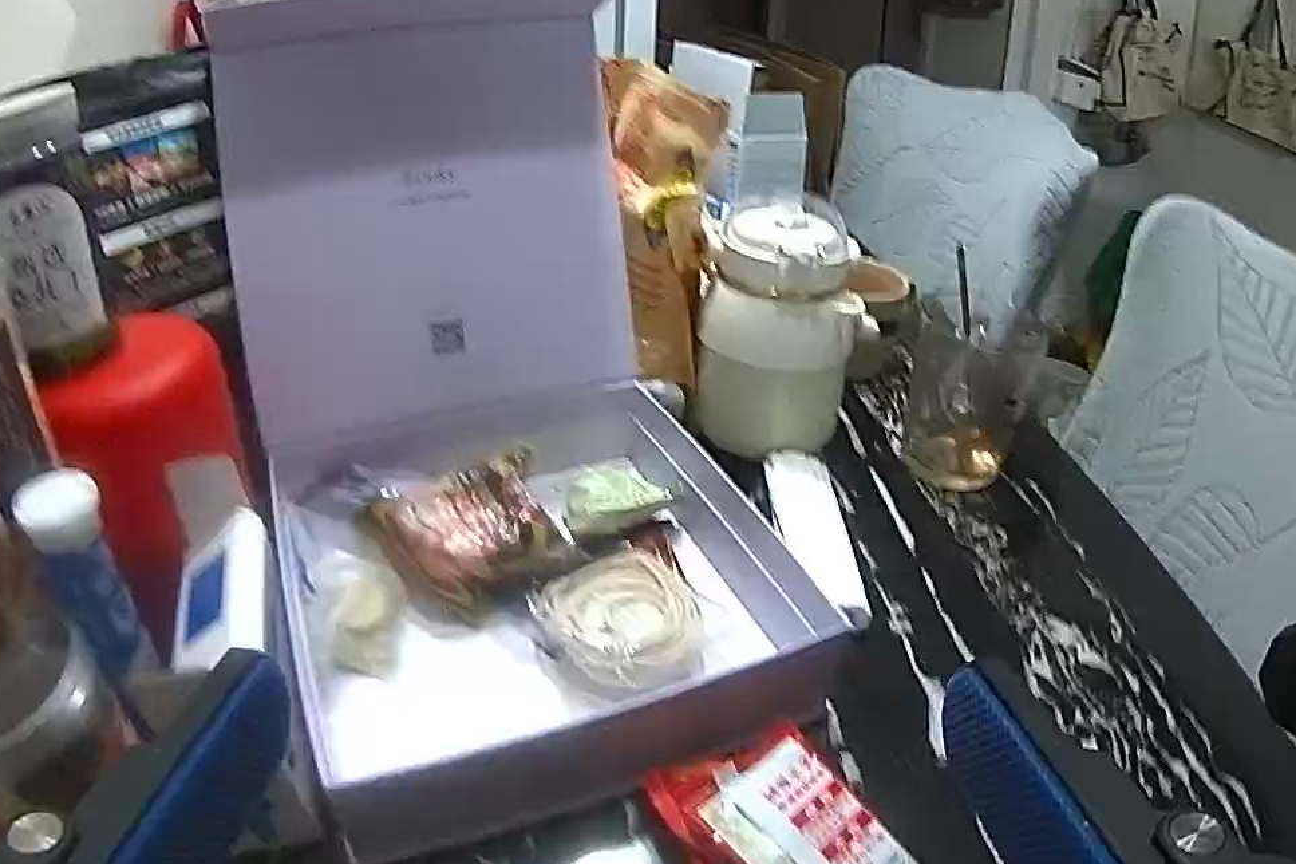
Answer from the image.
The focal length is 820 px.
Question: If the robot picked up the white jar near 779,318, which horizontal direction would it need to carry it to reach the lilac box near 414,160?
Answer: Left.

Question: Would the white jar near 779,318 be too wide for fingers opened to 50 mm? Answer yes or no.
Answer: Yes.

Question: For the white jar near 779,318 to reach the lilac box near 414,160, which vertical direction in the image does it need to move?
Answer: Up.

